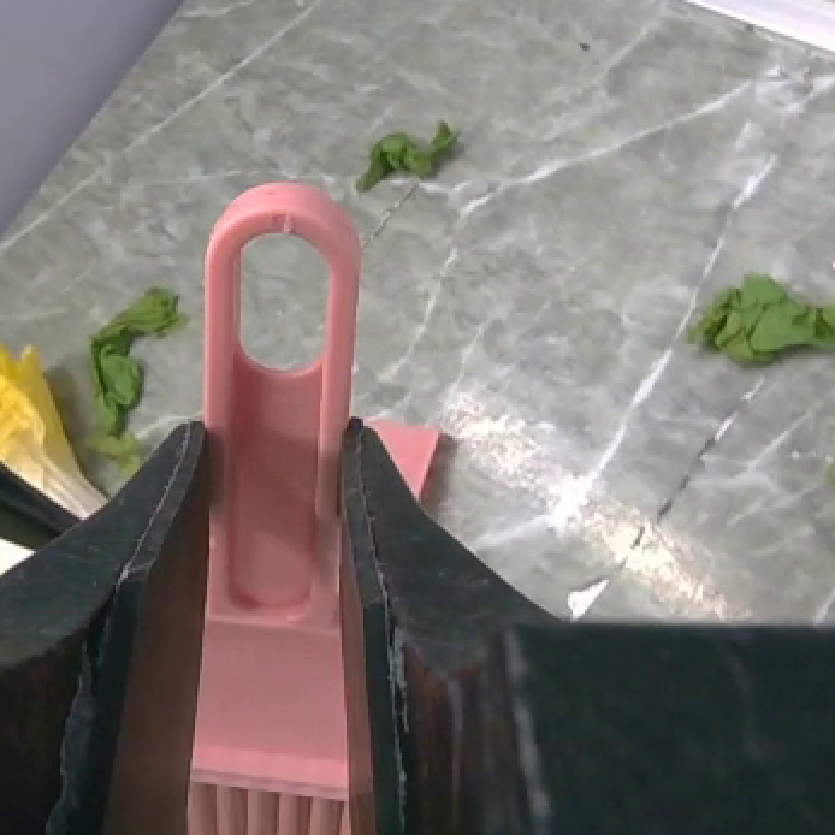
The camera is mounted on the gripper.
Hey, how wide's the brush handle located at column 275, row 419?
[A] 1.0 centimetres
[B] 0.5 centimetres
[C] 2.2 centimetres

C

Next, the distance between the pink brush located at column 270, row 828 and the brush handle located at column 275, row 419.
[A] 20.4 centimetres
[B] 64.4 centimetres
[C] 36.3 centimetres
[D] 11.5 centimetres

D

